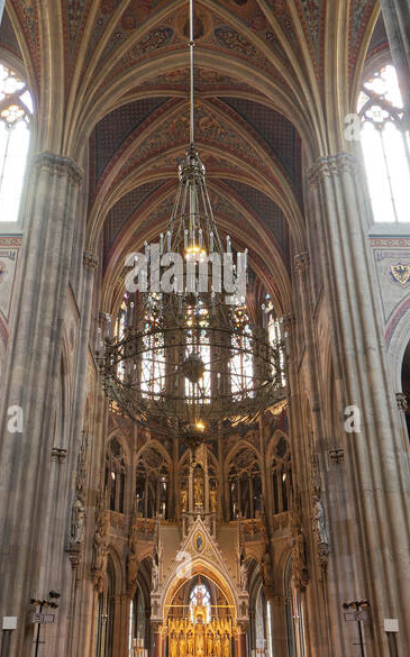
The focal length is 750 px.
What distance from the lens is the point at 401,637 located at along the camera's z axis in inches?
521

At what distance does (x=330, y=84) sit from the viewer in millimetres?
18496

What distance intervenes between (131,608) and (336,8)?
888 inches

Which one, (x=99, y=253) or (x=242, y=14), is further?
(x=99, y=253)

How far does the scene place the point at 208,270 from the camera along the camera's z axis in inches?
429

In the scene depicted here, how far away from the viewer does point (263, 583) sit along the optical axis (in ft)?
92.2

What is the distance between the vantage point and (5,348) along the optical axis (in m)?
16.3

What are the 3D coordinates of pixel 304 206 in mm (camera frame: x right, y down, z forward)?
(2900, -3571, 21936)

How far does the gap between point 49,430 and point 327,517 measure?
23.5 ft

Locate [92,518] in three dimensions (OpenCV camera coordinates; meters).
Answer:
(-3.56, 6.00, 23.65)

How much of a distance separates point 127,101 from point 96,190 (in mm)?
2799

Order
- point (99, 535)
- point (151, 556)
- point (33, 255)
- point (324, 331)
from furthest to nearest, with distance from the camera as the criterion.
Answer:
point (151, 556) > point (99, 535) > point (324, 331) > point (33, 255)

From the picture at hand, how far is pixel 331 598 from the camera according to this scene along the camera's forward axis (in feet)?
58.6

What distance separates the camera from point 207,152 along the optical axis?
2425cm

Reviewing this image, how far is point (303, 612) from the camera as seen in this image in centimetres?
2427

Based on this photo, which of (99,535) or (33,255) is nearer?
(33,255)

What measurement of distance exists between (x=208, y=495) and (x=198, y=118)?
13585 mm

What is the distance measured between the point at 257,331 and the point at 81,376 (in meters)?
5.70

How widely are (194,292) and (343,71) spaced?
33.7 feet

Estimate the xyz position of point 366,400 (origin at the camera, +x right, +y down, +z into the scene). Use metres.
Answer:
(3.28, 1.46, 15.35)

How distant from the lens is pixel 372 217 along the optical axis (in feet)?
59.7

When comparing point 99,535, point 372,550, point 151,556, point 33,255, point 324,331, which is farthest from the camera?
point 151,556

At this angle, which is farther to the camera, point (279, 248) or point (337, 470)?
point (279, 248)
